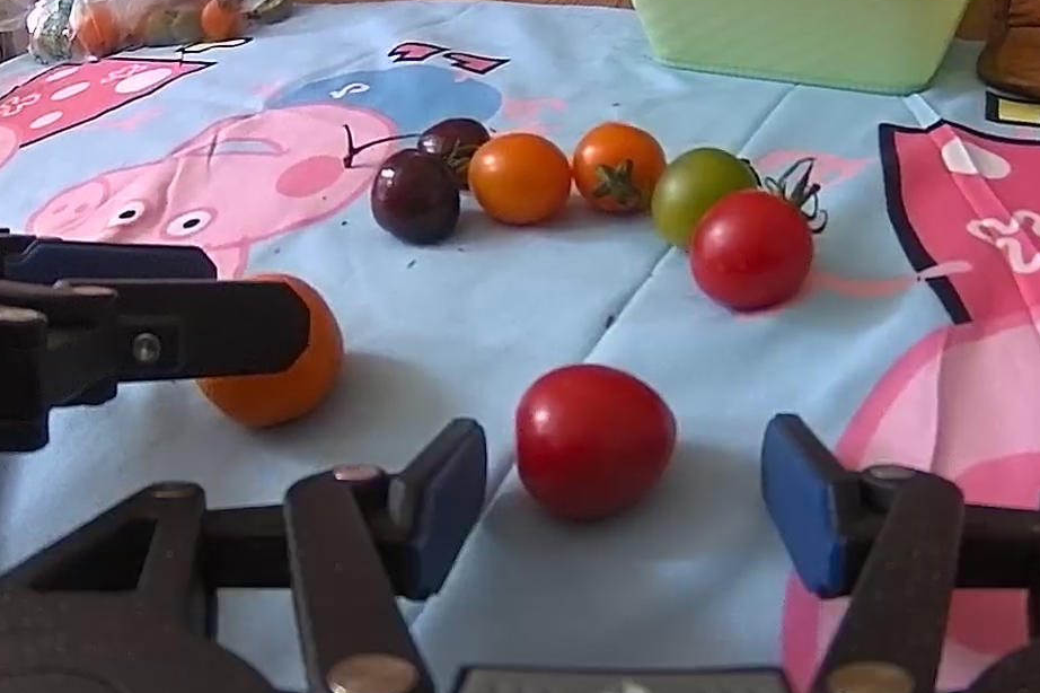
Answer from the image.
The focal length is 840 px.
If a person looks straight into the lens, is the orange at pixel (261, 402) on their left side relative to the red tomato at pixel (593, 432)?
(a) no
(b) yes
(a)
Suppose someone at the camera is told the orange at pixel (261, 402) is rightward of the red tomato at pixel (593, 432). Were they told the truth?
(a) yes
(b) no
(b)
